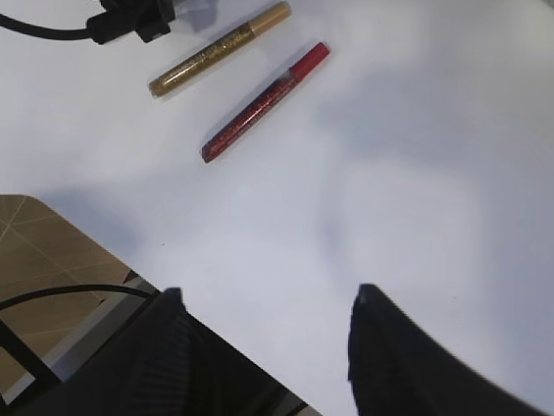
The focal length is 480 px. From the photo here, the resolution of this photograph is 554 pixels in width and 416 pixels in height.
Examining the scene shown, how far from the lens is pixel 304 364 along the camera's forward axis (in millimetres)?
380

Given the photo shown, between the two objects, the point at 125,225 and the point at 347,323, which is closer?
the point at 347,323

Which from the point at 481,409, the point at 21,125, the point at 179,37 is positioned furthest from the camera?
the point at 21,125

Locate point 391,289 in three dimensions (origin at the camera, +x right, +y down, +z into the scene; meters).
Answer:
(0.086, 0.061, 0.365)

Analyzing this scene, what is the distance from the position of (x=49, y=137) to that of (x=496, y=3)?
1.253 feet

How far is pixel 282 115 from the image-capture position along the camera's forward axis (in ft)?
1.256

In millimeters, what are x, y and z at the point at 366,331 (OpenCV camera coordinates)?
(19, 26, 104)

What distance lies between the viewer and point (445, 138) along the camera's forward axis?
1.169 feet

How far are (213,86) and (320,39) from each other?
94mm

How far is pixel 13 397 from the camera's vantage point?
59.9cm

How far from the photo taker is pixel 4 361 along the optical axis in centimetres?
61.3

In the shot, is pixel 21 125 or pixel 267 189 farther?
pixel 21 125

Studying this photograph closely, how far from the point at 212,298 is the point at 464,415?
342 millimetres

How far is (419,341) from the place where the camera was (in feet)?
0.297

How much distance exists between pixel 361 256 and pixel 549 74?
7.26 inches

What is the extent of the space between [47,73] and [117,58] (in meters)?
0.071

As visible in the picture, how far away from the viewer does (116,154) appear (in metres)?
0.417

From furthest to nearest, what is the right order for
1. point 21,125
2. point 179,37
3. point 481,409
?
point 21,125 → point 179,37 → point 481,409

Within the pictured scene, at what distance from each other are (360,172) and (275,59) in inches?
4.47

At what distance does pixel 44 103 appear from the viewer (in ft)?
1.423

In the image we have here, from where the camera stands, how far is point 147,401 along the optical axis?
86mm

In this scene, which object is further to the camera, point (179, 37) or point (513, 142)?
point (179, 37)

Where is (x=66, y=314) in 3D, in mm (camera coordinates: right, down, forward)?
(-557, 281, 1278)
